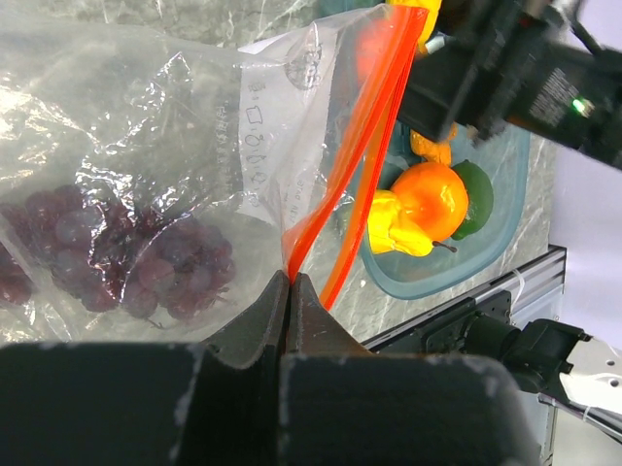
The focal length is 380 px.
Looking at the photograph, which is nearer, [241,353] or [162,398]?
[162,398]

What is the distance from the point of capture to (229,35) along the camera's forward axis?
0.296 meters

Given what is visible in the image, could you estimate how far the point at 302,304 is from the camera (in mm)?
107

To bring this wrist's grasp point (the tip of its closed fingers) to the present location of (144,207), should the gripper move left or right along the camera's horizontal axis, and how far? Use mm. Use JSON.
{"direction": "left", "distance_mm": 118}

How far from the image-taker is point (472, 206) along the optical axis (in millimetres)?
413

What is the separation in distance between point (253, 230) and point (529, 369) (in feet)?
1.199

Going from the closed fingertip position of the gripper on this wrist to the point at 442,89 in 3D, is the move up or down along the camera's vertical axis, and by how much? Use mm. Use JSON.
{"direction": "up", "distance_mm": 113}

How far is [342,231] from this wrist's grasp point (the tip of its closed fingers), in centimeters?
25.0

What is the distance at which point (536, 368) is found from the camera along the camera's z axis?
17.23 inches

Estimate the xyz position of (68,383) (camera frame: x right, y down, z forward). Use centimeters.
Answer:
(-2.0, 1.3, 3.2)

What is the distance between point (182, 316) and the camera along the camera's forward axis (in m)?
0.314

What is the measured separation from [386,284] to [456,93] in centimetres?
25.2

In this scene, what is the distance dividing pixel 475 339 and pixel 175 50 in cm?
49.4

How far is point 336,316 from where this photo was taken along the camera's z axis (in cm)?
41.5

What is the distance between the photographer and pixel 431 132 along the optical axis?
26.0 centimetres

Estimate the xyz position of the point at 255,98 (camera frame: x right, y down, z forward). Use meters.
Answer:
(-0.045, -0.114, 0.314)

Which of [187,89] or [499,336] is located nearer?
[187,89]

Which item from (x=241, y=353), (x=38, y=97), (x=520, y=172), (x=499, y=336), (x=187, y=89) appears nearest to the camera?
(x=241, y=353)

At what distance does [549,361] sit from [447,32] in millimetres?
374

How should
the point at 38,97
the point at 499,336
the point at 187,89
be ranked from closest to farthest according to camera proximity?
the point at 38,97
the point at 187,89
the point at 499,336

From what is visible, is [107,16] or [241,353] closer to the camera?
[241,353]

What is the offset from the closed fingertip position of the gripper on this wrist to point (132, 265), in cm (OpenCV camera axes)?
(-12.8, 0.5, 13.7)

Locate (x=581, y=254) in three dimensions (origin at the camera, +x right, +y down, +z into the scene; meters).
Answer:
(0.489, 0.035, 0.676)

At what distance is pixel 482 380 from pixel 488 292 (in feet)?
1.966

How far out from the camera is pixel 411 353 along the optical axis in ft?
1.552

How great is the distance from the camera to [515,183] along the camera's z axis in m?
0.564

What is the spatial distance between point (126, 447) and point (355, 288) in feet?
1.312
